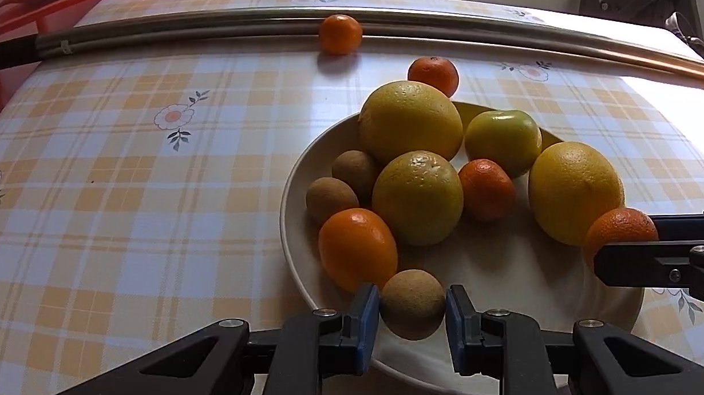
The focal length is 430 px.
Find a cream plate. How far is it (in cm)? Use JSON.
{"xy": [507, 263], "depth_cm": 22.3}
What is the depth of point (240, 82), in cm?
31.4
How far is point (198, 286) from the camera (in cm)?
19.1
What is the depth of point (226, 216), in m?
0.223
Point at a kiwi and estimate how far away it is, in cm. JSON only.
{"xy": [412, 299], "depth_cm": 14.4}
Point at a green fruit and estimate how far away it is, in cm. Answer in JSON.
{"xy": [418, 188], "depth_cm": 19.8}
